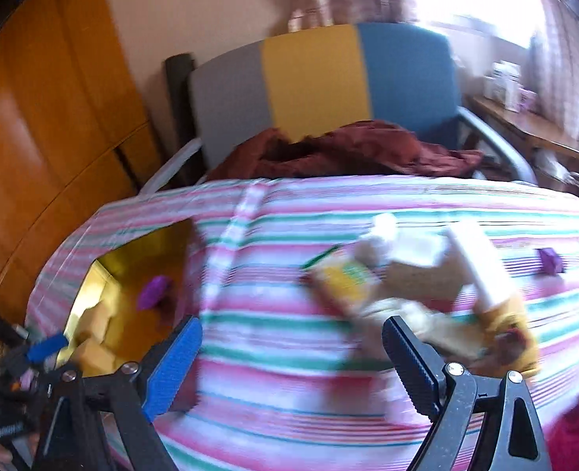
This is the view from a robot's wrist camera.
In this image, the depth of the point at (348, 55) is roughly 690 mm.
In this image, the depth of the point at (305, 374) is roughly 210 mm.
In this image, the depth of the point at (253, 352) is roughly 237 mm.
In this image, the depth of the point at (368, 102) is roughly 767 mm.
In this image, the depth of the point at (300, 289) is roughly 287 mm.
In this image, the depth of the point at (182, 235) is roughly 382 mm.
